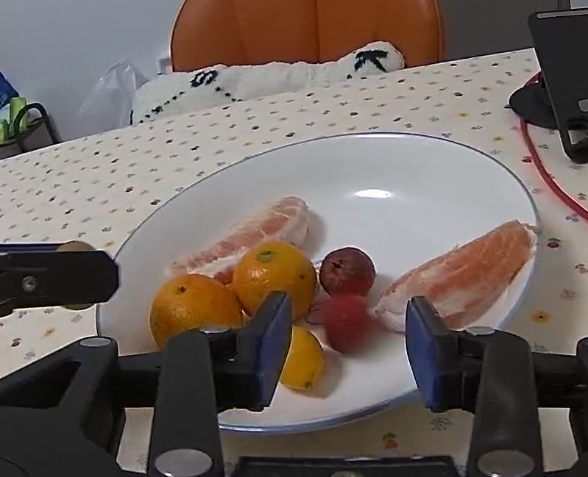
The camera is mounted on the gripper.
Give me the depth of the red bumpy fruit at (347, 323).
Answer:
Around 22.0 centimeters
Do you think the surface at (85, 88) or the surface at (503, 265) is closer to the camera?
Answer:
The surface at (503, 265)
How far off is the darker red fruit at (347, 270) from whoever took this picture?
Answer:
Around 24.3 centimeters
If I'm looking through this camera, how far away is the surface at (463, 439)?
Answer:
Around 18.6 centimeters
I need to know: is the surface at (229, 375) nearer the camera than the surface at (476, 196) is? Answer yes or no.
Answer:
Yes
